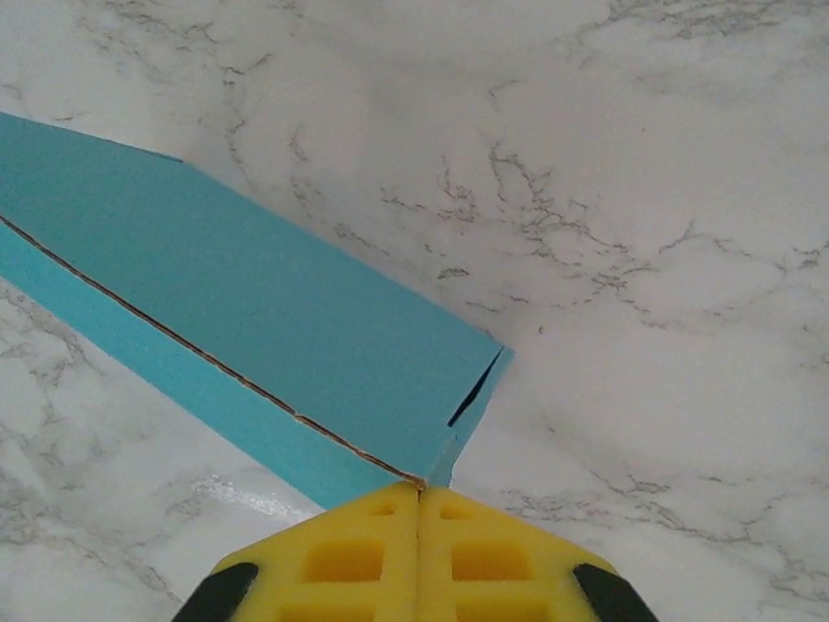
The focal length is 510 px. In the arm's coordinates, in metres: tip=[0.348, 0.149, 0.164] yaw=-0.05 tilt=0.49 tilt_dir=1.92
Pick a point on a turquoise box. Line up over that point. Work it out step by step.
Turquoise box: pixel (360, 424)
Where the gripper would land: (483, 397)
Error right in the picture ≈ -0.016 m
Error up in the picture ≈ 0.012 m, after correcting for the viewing angle (in raw pixels, the point is below the landing spot)
Picture right, in the arm's axes = (cos(yaw), sin(yaw)) = (cos(-0.05), sin(-0.05)) = (0.999, -0.050)
Picture up, in the arm's axes = (-sin(yaw), cos(yaw)) = (0.050, 0.999)
Move = error right × picture right + error up × picture up = -0.016 × (0.999, -0.050) + 0.012 × (0.050, 0.999) = (-0.015, 0.013) m
Target = tip + move = (0.348, 0.149) + (-0.015, 0.013) = (0.333, 0.162) m
Distance to move = √((-0.015)² + 0.013²) = 0.01985 m
Already lined up (within 0.02 m)? 0.01985 < 0.02, so yes
